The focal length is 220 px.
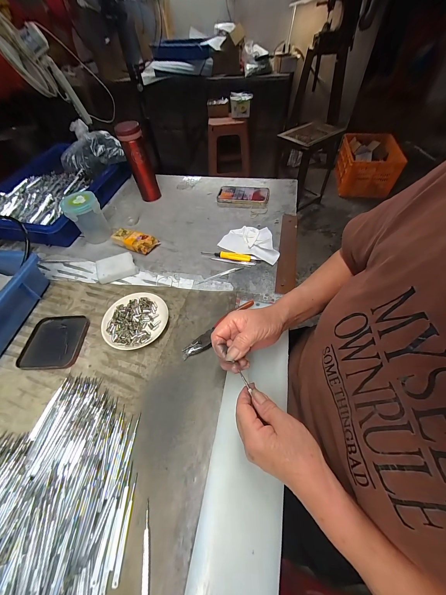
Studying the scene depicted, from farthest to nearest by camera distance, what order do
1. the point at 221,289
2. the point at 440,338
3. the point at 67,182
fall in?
the point at 67,182
the point at 221,289
the point at 440,338

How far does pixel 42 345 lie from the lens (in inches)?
15.94

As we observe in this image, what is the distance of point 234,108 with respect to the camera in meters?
1.364

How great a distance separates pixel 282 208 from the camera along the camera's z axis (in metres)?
0.593

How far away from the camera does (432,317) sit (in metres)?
0.170

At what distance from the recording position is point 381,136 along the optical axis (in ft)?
4.589

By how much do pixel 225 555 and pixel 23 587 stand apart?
0.203m

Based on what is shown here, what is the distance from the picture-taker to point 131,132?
0.524 metres

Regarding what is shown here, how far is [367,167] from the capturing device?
1.332 meters

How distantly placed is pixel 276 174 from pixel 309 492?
2243 millimetres

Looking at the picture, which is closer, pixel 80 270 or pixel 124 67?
pixel 80 270

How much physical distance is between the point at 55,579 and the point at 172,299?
371 millimetres

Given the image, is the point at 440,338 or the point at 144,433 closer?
the point at 440,338

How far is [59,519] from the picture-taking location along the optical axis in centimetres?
25.1

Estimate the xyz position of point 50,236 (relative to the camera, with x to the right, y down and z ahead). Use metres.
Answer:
(-0.414, -0.147, 0.533)

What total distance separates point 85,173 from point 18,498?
731 millimetres

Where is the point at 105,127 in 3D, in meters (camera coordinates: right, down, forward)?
(-0.840, -1.218, 1.589)

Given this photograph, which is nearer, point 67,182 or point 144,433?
point 144,433

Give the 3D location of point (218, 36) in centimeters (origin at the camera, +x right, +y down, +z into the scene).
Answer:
(-2.3, -150.5, 127.7)

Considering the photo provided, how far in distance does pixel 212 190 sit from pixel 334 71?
1351 millimetres

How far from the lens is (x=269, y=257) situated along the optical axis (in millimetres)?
492

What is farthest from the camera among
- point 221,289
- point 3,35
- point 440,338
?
point 3,35

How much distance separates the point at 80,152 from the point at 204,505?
33.27 inches
